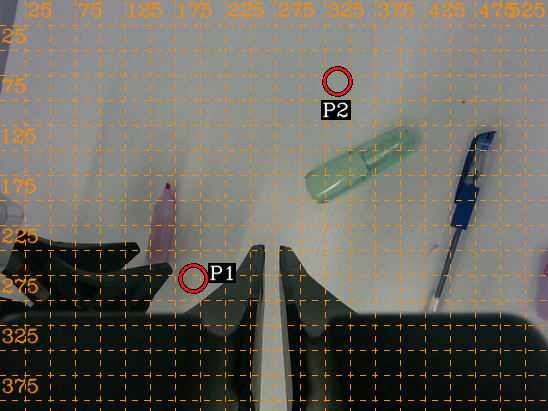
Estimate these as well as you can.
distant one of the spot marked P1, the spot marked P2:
The spot marked P1
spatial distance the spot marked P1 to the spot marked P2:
225mm
